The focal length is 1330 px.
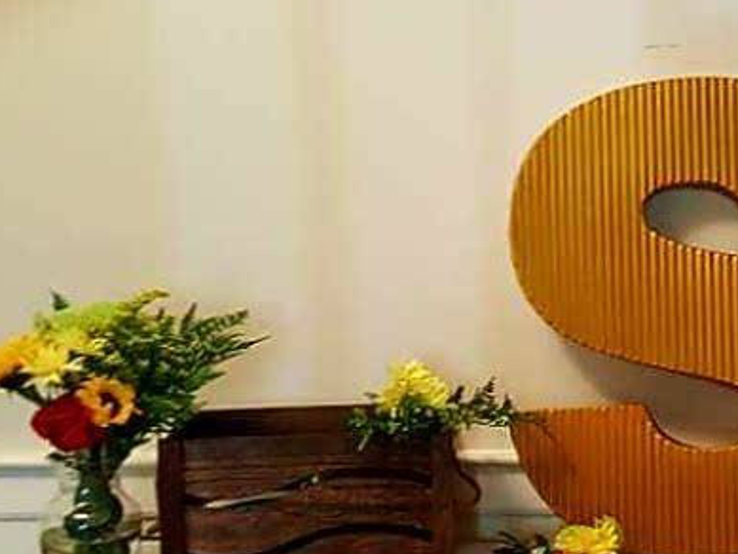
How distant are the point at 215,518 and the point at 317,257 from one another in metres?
0.37

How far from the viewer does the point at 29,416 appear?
5.57 feet

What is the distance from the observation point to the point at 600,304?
1.47m

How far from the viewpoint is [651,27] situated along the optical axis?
1544 millimetres

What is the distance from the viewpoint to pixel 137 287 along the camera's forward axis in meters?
1.66

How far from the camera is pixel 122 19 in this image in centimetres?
165

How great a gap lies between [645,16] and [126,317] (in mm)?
684

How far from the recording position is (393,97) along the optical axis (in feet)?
5.25

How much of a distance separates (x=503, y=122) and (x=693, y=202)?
9.6 inches

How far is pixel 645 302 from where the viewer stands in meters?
1.46

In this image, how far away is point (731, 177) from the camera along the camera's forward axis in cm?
147

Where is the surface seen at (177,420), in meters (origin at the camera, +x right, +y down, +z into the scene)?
(-0.20, 0.15, 1.40)

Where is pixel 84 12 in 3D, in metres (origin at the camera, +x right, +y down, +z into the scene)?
(-0.34, -0.32, 1.66)

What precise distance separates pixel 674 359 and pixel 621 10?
0.42 metres

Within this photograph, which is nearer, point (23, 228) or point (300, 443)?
point (300, 443)

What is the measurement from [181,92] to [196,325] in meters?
0.32

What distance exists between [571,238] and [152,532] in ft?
1.87

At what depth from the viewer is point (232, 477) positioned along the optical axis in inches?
54.9

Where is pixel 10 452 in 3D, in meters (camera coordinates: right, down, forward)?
(-0.44, 0.22, 1.70)

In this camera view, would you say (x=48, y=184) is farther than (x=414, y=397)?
Yes
